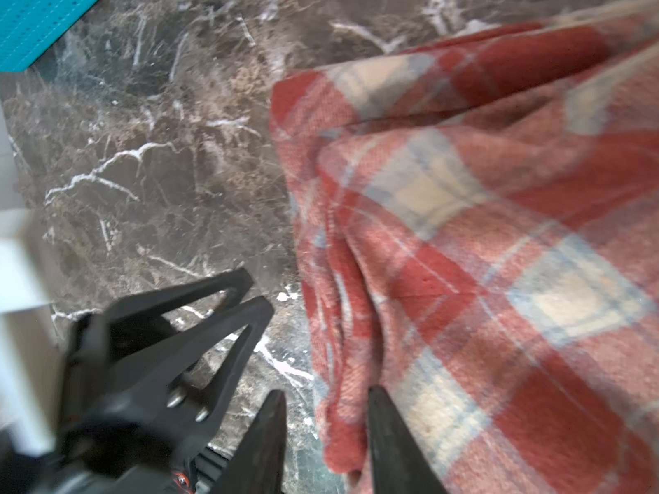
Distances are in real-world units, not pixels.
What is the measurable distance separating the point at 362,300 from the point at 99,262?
1.314ft

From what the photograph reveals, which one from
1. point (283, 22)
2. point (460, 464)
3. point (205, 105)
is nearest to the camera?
point (460, 464)

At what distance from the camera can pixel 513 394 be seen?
0.441 ft

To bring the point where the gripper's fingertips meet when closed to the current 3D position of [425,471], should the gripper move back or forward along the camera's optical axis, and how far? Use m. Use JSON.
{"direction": "back", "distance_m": 0.034}

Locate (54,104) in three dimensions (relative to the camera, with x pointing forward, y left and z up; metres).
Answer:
(0.344, 0.346, 0.168)

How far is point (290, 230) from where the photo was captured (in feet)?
0.749

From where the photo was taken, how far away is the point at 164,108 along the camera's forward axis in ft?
0.862

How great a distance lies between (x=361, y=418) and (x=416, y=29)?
0.694 ft

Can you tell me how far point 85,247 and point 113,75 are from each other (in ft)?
0.740

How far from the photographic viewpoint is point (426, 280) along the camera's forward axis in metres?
0.150

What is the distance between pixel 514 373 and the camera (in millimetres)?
138

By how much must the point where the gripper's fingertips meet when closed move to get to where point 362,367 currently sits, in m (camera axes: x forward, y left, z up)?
(0.058, -0.020, -0.012)

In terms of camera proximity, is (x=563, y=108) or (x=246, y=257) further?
(x=246, y=257)

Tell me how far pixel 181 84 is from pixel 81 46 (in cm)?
16.0

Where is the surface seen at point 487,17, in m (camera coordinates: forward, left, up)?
(0.146, -0.084, 0.114)

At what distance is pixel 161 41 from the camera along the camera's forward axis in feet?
0.813

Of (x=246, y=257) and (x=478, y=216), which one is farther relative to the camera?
(x=246, y=257)

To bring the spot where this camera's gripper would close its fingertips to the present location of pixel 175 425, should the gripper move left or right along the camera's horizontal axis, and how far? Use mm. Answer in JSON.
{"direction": "left", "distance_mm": 76}

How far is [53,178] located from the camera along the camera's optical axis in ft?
1.260

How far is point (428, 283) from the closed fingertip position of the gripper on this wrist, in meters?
0.085

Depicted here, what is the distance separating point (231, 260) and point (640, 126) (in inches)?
10.75

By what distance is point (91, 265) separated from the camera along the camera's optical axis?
0.386m

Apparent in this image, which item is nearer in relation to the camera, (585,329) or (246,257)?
(585,329)

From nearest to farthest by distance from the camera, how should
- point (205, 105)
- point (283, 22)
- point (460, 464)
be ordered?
point (460, 464), point (283, 22), point (205, 105)

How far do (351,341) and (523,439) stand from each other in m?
0.088

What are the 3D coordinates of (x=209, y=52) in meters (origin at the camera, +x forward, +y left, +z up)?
(0.228, 0.100, 0.151)

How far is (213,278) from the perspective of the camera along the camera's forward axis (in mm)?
179
